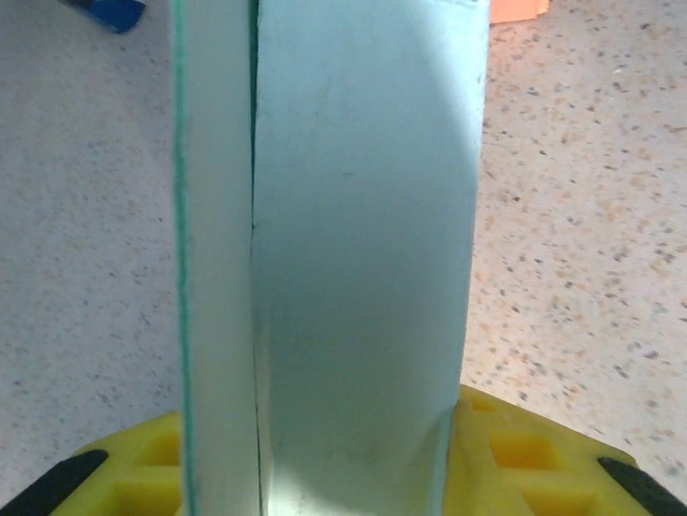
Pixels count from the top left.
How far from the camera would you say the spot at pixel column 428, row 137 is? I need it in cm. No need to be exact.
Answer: Approx. 7 centimeters.
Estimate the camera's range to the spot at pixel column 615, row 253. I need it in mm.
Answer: Approx. 159 millimeters.
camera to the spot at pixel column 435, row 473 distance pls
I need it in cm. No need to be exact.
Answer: Approx. 7 centimeters.
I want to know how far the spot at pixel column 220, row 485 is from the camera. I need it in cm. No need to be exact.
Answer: Approx. 6 centimeters.
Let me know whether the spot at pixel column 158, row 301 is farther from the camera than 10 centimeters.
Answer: Yes.
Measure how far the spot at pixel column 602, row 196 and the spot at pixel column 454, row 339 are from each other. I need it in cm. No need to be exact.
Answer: Approx. 13 centimeters.
